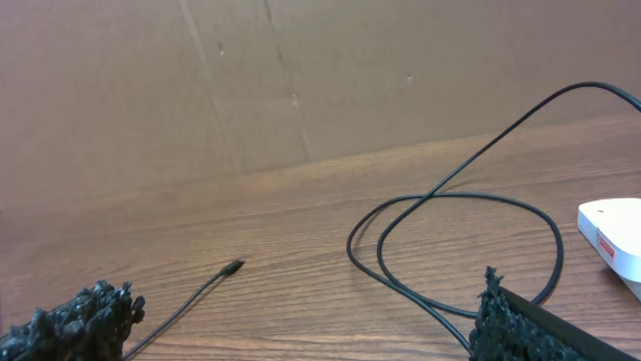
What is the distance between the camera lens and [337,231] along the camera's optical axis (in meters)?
0.449

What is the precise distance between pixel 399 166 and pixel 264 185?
22.8cm

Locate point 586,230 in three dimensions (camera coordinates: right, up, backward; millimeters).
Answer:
(239, -44, -332)

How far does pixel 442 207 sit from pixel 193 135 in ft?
1.550

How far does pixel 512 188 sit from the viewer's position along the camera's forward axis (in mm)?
438

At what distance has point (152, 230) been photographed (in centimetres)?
57.7

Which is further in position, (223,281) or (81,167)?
(81,167)

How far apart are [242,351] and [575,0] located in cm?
59.1

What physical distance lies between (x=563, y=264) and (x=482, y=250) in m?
0.066

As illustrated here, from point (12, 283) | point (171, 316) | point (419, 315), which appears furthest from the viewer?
point (12, 283)

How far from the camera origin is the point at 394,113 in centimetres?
59.9

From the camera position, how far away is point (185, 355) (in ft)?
1.097

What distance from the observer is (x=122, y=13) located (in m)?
0.594

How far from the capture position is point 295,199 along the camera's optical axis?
54.6 centimetres

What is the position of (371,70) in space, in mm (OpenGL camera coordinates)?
(81, 175, -573)

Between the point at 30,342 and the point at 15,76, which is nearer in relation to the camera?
the point at 30,342

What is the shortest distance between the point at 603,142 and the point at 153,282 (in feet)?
1.980

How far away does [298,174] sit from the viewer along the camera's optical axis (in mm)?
626

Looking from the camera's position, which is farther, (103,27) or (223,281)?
(103,27)

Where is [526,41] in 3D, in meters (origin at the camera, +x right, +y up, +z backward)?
(0.294, 0.198, -0.518)

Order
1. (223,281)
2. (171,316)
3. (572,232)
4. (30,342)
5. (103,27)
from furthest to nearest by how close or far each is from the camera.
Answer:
1. (103,27)
2. (223,281)
3. (171,316)
4. (572,232)
5. (30,342)

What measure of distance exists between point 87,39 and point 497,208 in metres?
0.714

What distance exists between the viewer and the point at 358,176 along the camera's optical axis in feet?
1.845
